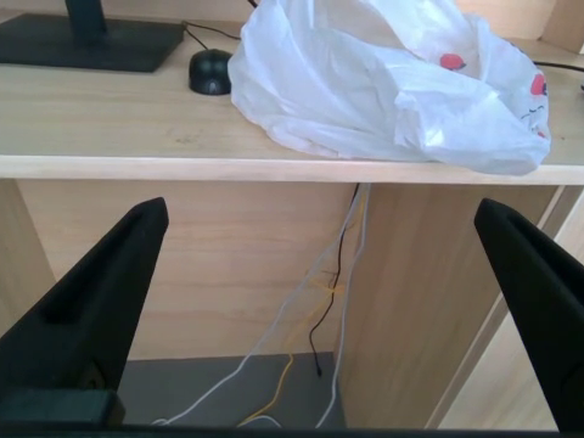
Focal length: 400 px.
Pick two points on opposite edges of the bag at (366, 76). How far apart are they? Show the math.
Physical span ≈ 28.7 cm
Edges: (229, 62), (547, 95)
Apparent span = √((547 - 229)² + (95 - 62)²) = 320 px
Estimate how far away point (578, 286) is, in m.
0.093
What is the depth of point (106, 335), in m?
0.085
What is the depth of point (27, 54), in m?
0.422
